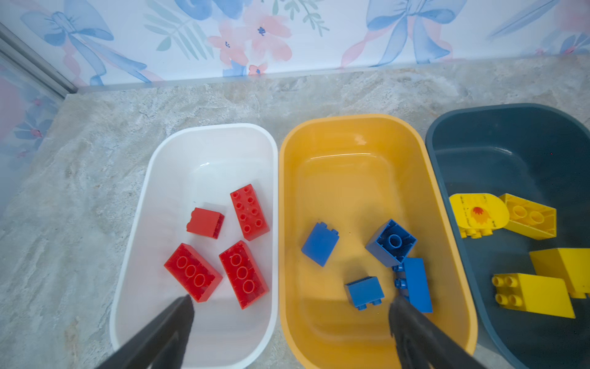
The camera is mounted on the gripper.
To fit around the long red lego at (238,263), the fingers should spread 36 mm.
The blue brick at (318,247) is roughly 32 mm across.
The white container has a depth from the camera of 318 mm.
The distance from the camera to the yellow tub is 290 mm.
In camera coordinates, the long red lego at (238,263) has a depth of 247 mm.
